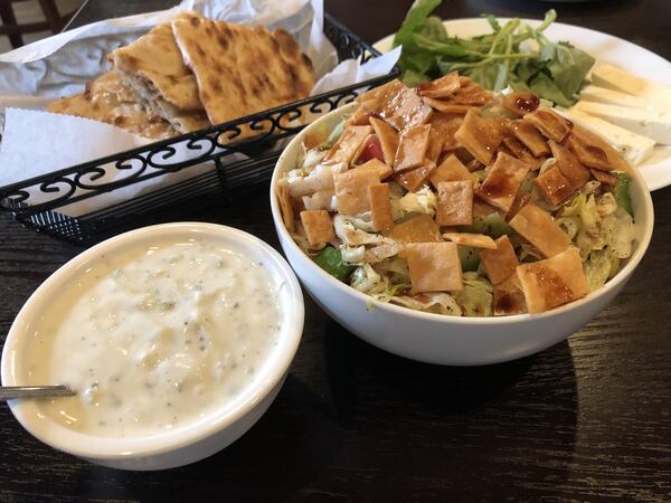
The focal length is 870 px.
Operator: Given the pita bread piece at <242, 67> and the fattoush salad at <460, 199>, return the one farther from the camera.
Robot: The pita bread piece
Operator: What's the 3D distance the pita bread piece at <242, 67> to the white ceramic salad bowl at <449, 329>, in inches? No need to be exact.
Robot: 11 inches
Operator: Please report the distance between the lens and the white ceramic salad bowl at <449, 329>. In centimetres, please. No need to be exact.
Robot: 38 centimetres
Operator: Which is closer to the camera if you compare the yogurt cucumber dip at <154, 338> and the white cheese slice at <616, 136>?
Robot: The yogurt cucumber dip
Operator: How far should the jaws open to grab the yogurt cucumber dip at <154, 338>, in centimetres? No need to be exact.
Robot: 8 centimetres
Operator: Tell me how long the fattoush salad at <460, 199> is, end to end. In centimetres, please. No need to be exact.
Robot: 17 centimetres
